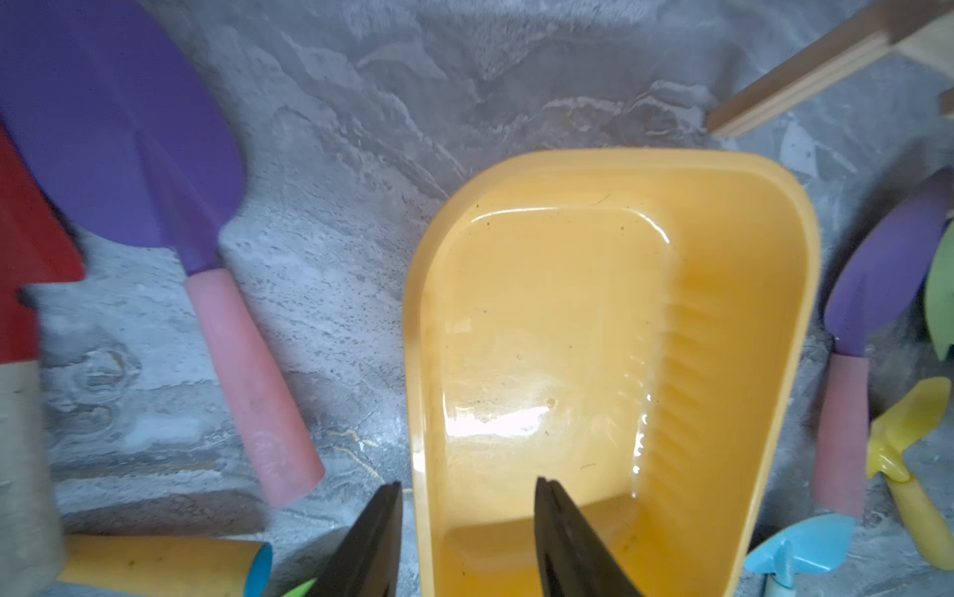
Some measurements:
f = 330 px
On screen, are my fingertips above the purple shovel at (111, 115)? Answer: No.
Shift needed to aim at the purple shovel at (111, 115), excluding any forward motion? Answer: About 0.136 m to the left and 0.091 m up.
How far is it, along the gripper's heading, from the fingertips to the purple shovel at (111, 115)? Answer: 0.082 m more.
